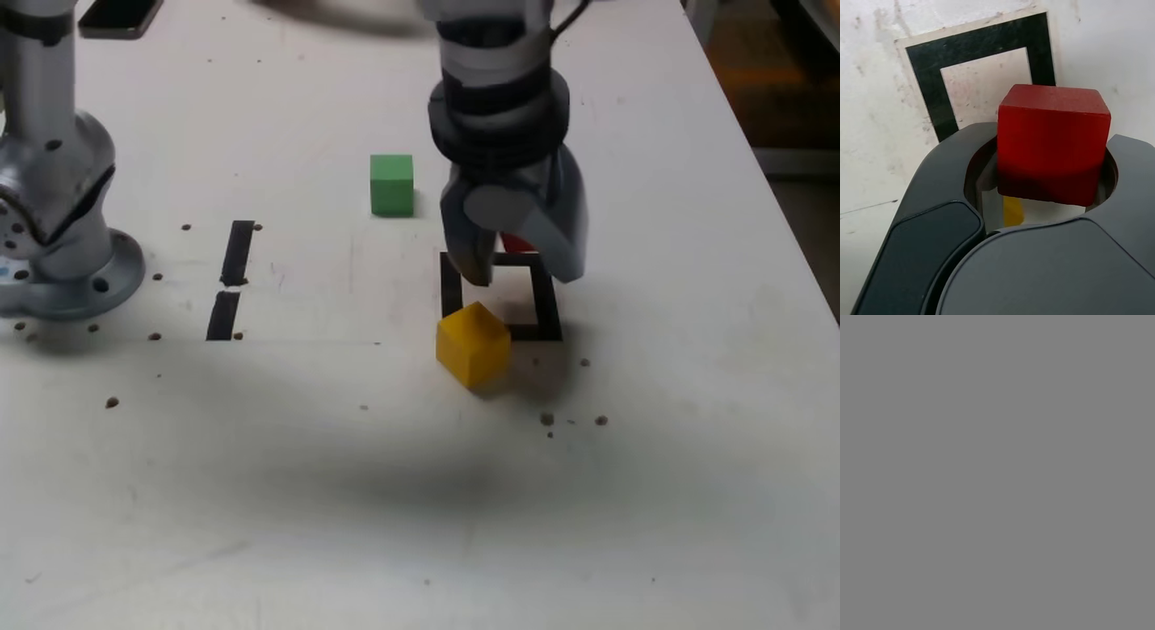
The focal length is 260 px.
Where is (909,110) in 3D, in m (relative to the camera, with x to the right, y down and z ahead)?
(-0.065, -0.035, 0.190)

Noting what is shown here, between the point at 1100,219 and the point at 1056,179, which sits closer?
the point at 1100,219

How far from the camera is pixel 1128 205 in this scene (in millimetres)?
70

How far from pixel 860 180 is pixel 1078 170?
0.183m

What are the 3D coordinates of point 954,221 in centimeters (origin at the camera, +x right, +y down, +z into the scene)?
(-1.2, 1.8, 7.1)

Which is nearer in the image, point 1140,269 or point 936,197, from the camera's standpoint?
point 1140,269

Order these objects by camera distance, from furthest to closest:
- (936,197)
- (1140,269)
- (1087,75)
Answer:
(1087,75)
(936,197)
(1140,269)

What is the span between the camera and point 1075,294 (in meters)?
0.051

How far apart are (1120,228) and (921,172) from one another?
0.065m

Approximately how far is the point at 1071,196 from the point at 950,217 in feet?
0.169

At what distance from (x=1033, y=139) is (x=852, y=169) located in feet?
0.559

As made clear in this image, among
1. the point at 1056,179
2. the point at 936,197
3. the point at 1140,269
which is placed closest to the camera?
the point at 1140,269

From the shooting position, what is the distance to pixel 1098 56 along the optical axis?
0.620 feet

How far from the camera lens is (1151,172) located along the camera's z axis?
0.082m

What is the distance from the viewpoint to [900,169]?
0.209 meters

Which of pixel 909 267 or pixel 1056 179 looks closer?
pixel 909 267

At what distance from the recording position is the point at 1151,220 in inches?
2.57

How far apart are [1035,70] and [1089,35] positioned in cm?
4.5

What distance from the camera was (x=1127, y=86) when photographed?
0.659 ft

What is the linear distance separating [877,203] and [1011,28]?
0.178m

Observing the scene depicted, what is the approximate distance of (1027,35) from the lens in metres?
0.178

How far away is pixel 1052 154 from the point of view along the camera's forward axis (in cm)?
9.7

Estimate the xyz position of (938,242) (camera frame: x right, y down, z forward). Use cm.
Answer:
(-1.5, 2.2, 6.6)
